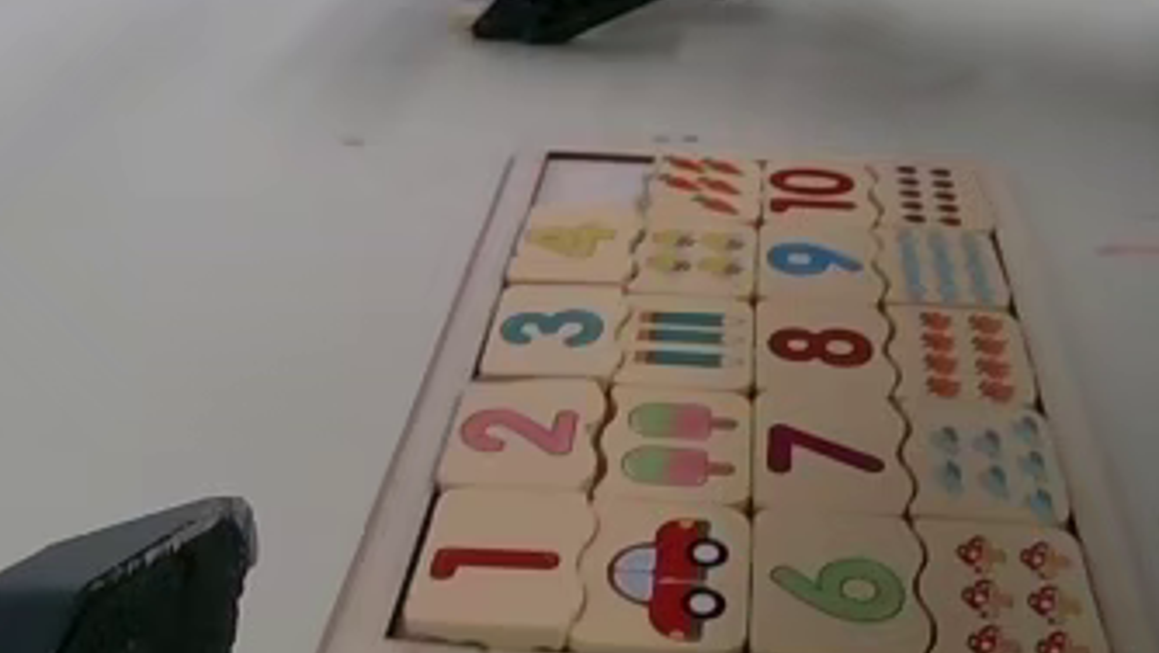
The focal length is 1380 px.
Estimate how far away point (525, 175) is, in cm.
35.8
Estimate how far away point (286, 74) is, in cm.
41.5
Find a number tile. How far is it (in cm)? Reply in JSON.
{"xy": [838, 606], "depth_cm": 22.0}
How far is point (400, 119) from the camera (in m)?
0.389
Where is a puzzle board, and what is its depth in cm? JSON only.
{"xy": [751, 463], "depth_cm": 25.2}
